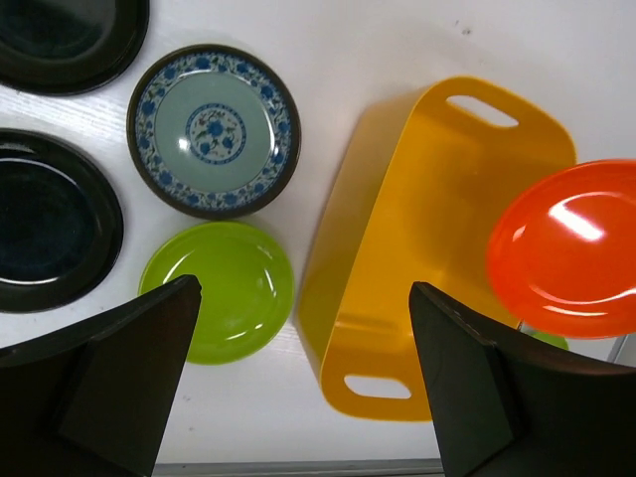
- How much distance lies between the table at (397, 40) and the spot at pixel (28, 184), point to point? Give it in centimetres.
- Around 36.2 cm.
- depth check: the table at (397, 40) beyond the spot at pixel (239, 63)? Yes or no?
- yes
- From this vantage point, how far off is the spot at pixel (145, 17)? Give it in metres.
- That's 0.304 m.
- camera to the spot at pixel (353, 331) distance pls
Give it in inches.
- Roughly 18.5 in.
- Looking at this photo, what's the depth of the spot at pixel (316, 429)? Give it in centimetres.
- 49.3 cm or so.
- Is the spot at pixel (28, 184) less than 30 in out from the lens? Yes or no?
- yes
